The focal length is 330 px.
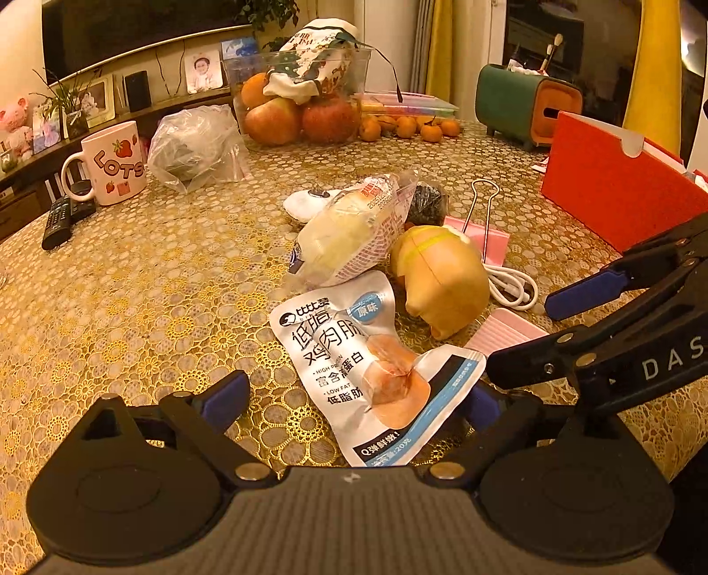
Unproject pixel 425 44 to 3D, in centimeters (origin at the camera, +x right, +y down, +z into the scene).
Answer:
(35.7, -119.8, 122.2)

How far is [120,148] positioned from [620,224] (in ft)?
1.831

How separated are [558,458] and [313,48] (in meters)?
0.518

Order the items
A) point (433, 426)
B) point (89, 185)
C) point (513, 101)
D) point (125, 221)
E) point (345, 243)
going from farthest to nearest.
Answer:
point (513, 101), point (89, 185), point (125, 221), point (345, 243), point (433, 426)

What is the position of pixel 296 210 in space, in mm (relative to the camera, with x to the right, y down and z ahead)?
(-42, -66, 251)

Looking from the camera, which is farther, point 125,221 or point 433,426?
point 125,221

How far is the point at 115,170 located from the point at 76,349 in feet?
0.846

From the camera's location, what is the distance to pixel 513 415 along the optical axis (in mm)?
79

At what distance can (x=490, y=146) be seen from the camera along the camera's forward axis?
0.486 meters

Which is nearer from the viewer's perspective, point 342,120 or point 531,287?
point 531,287

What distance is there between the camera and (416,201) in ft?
0.824

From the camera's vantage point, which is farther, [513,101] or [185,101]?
[185,101]

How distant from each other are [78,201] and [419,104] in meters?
0.557

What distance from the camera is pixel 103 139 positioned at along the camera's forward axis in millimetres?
277

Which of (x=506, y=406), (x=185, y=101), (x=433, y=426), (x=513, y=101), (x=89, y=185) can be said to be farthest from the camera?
(x=185, y=101)

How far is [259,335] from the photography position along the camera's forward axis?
0.594 feet

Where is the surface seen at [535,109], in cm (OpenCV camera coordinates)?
(30.1, -30.1, 41.4)

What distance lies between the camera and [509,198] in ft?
1.059

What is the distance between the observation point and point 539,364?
4.45 inches

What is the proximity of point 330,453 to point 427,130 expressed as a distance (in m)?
0.478

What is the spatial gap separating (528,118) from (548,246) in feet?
1.062

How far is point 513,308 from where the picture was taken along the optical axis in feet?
0.637

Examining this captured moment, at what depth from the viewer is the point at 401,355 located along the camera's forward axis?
14.9cm
